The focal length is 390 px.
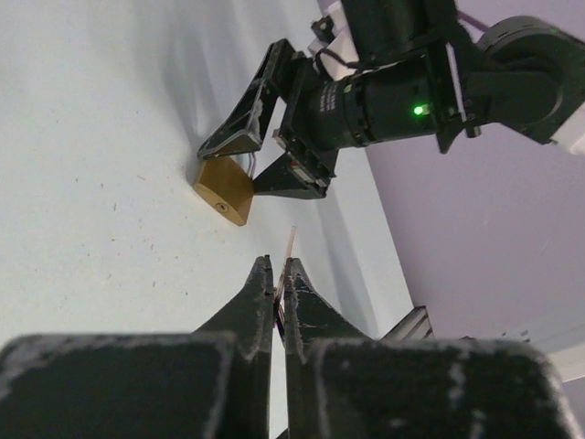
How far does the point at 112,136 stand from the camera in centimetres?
29.6

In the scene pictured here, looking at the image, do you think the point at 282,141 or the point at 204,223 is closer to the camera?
the point at 282,141

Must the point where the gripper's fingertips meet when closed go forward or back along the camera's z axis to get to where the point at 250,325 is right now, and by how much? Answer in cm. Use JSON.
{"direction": "back", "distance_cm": 6.5}

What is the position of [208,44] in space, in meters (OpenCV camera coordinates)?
(-0.095, -0.197, 0.441)

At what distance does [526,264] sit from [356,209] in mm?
335

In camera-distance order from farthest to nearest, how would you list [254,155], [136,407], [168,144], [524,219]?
[524,219] > [254,155] > [168,144] > [136,407]

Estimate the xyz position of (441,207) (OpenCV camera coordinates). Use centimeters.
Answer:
(29.3, -2.4, 77.7)

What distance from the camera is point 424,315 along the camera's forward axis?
781 millimetres

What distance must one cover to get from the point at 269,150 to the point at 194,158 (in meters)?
0.132

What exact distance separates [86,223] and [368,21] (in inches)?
9.01

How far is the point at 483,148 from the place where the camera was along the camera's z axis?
736 mm

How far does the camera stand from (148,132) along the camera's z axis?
1.076 feet

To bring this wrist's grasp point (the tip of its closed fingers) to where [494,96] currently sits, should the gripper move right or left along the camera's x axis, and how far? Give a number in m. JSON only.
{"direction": "right", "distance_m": 0.133}

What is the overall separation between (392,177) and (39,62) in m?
0.676

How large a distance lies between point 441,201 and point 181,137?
57.6 cm

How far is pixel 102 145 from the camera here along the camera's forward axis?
287 millimetres

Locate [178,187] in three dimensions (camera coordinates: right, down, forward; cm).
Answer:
(-9.9, -2.7, 33.9)

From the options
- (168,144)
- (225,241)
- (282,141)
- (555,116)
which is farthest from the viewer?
(225,241)

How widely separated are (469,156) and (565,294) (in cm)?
29.3

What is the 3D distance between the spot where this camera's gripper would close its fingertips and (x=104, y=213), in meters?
0.179

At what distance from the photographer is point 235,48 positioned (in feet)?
1.597

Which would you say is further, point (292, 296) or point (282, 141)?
point (282, 141)

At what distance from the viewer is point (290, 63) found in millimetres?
338

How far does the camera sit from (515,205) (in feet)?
2.343

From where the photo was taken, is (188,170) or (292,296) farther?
(188,170)

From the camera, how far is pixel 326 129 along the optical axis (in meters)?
0.318

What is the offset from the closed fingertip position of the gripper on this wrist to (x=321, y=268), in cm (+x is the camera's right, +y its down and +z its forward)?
(4.1, 4.3, 35.6)
